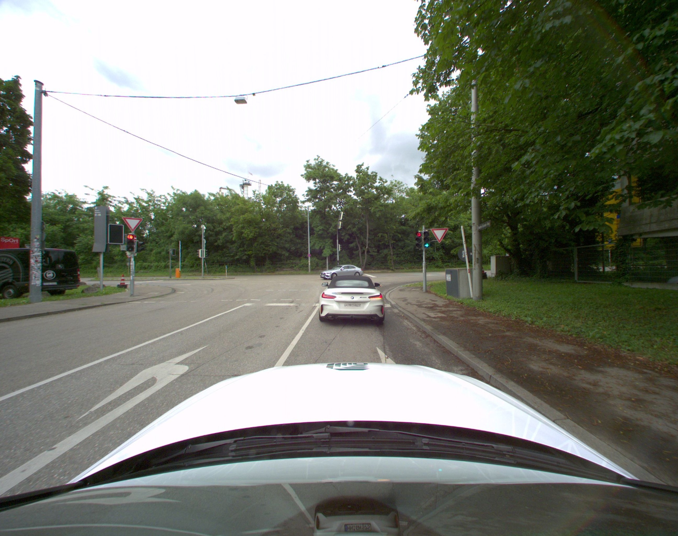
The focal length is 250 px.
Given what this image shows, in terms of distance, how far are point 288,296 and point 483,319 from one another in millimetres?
8973

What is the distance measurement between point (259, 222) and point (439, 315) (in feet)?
115

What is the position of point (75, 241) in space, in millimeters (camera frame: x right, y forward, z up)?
(-45725, 43185, 4199)

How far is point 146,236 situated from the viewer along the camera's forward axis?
45.6m

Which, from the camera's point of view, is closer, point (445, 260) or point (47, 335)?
point (47, 335)

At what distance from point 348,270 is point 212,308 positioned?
17.4m

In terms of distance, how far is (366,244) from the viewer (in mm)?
39413

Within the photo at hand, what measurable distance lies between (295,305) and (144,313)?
5.20 meters

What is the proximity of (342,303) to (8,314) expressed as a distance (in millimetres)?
10737

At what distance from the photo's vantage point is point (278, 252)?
128ft

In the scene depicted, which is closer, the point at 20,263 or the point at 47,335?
the point at 47,335

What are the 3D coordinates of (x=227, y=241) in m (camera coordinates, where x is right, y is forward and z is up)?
(-18.37, 40.13, 3.94)

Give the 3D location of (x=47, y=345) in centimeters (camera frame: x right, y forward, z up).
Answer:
(-593, 508, -157)

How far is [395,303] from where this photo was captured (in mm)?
10506

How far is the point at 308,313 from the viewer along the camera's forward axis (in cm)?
848

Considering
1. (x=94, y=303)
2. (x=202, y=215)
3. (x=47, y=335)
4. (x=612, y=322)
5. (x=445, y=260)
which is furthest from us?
(x=445, y=260)

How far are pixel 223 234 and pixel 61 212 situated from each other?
3094 cm

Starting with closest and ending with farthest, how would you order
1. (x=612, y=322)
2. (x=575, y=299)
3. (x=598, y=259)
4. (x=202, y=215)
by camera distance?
(x=612, y=322) → (x=575, y=299) → (x=598, y=259) → (x=202, y=215)

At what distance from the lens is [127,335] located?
5786mm

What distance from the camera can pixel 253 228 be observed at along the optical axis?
119 ft

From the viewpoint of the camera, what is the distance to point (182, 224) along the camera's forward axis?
38.6 m

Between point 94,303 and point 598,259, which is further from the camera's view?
point 598,259

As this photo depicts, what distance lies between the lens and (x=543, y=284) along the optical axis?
1194 cm
